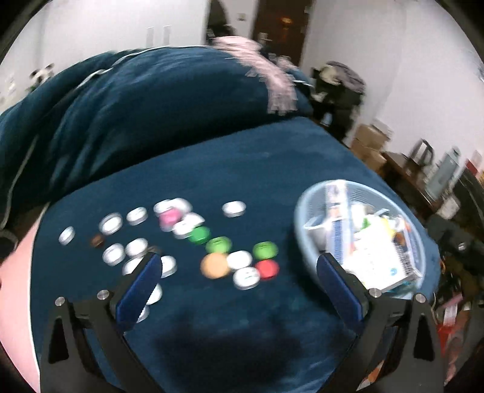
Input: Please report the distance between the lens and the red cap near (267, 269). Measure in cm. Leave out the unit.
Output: 25.6
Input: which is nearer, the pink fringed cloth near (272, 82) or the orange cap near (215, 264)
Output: orange cap
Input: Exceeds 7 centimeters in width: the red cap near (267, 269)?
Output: no
